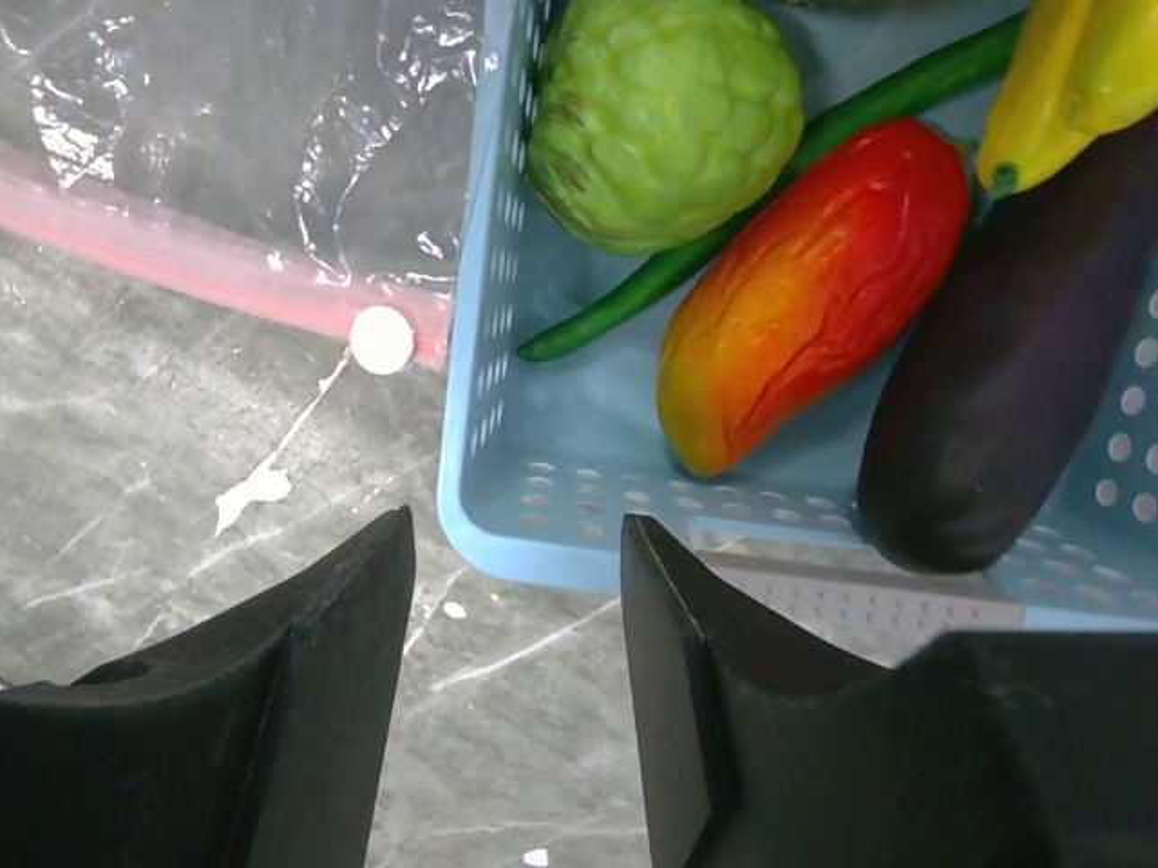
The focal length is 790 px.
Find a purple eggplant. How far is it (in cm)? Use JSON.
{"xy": [1005, 362], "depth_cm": 19.8}
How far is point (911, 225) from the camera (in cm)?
20.9
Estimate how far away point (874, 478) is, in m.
0.210
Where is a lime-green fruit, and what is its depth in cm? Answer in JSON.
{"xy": [670, 118], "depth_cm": 17.9}
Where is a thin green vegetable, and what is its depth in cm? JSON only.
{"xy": [952, 71], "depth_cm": 22.6}
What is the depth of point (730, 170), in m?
0.189
